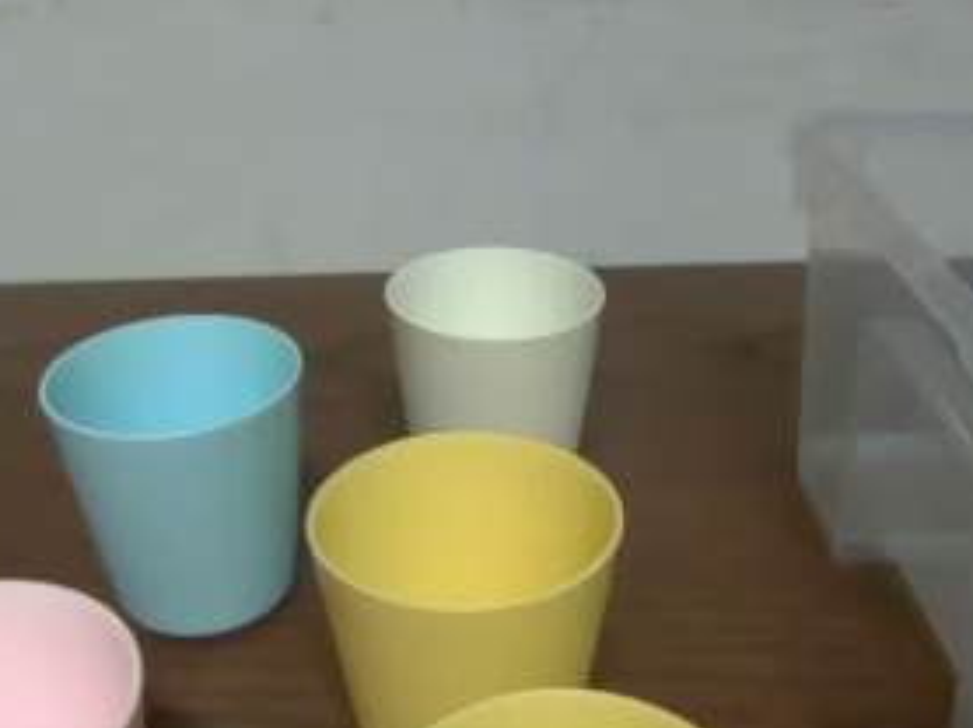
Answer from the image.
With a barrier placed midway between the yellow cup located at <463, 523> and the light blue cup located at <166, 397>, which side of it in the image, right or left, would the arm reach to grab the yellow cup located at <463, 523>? right
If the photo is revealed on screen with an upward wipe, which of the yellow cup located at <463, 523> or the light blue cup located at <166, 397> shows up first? the yellow cup
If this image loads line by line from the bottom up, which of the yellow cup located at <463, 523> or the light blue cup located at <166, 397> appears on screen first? the yellow cup
